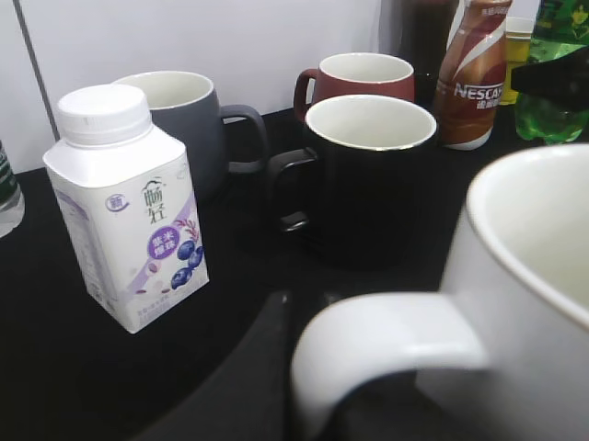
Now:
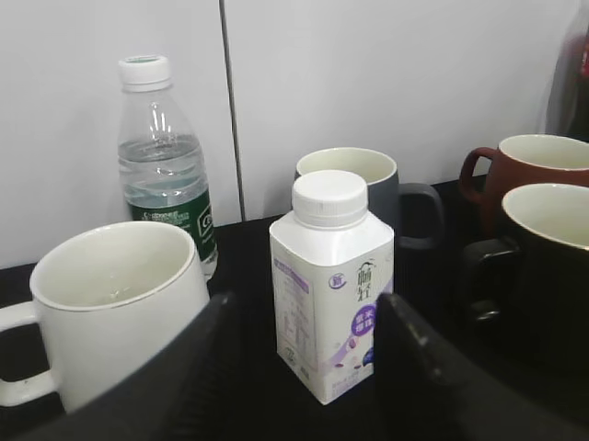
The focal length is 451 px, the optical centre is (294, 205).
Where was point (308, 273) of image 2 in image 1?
[82, 197]
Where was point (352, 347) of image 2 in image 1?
[153, 272]
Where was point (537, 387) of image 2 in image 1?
[342, 284]
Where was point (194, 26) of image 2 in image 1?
out of view
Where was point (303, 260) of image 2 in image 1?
[73, 184]
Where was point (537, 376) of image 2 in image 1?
[342, 274]
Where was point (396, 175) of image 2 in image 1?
[213, 95]
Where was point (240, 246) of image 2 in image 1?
hidden
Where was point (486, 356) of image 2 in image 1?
[300, 263]
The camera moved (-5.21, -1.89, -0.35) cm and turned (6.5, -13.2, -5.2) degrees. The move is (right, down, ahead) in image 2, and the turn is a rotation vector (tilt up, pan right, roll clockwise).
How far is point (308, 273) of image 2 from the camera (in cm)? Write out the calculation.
In image 1: (82, 197)
Lens distortion: small
Without the rotation = (82, 197) rotated by (-6.5, 13.2, 5.2) degrees = (197, 234)
Shift in x = 197 - 308 = -111 px
Pixels from centre = 197 - 294 = -97 px
Depth = (focal length · move right - pixels from centre · move ahead) / shift = (451 · (-5.21) - (-97) · (-0.35)) / (-111) = (-2349.71 - 33.95) / (-111) = -2383.66 / (-111) = 21.5 cm
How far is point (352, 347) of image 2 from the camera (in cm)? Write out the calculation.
In image 1: (153, 272)
Lens distortion: small
Without the rotation = (153, 272) rotated by (-6.5, 13.2, 5.2) degrees = (252, 313)
Shift in x = 252 - 352 = -100 px
Pixels from centre = 252 - 294 = -42 px
Depth = (focal length · move right - pixels from centre · move ahead) / shift = (451 · (-5.21) - (-42) · (-0.35)) / (-100) = (-2349.71 - 14.7) / (-100) = -2364.41 / (-100) = 23.6 cm
